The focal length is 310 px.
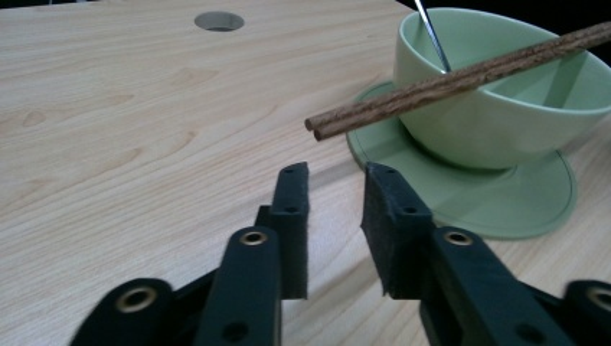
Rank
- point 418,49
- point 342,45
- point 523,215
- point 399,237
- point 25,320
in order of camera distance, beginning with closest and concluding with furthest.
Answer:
point 399,237
point 25,320
point 523,215
point 418,49
point 342,45

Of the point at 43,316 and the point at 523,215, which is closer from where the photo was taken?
the point at 43,316

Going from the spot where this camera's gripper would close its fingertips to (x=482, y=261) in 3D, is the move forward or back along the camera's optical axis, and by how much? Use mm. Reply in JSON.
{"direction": "back", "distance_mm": 51}

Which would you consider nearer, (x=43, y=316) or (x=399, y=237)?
(x=399, y=237)

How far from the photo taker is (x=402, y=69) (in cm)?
18.0

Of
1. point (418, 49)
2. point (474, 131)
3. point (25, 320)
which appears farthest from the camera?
point (418, 49)

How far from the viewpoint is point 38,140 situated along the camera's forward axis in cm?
18.5

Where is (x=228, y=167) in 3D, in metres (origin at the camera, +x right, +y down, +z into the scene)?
(-0.046, -0.003, 0.187)

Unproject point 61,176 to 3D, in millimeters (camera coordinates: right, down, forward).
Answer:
(-133, 2, 169)

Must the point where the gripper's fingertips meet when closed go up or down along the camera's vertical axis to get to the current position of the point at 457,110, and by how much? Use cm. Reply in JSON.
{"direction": "up", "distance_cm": 3.9}

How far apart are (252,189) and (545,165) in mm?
202

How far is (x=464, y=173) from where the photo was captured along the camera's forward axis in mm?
201

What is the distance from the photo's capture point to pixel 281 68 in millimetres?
272

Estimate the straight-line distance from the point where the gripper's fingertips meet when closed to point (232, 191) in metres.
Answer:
0.081

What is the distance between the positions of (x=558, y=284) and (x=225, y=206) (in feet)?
0.584

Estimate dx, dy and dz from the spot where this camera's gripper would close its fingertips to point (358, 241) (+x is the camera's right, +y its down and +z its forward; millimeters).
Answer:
(18, 28, 50)

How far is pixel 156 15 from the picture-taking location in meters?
0.315

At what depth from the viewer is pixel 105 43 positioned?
267 mm

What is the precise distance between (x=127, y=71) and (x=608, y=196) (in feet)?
1.173

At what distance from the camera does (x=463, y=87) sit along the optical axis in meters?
0.136

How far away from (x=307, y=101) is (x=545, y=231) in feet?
0.575

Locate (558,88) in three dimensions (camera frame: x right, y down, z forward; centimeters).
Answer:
(16.4, -5.5, 20.1)

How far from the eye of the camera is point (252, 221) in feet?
0.540

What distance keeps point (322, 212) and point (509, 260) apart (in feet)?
0.340

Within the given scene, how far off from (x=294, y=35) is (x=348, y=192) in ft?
0.674

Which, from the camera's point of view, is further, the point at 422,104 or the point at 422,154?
the point at 422,154

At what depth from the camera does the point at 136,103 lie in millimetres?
218
